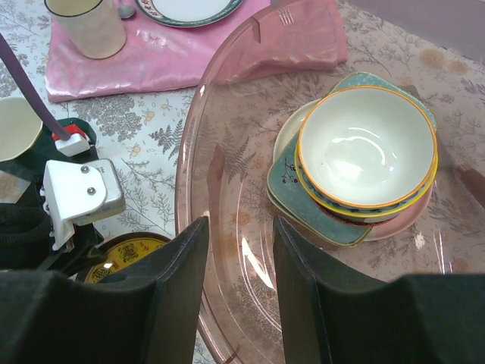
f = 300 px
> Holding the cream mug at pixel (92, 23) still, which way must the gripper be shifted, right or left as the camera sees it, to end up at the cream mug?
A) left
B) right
A) left
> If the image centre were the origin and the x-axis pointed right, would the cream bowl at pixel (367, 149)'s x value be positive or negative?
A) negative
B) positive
B) positive
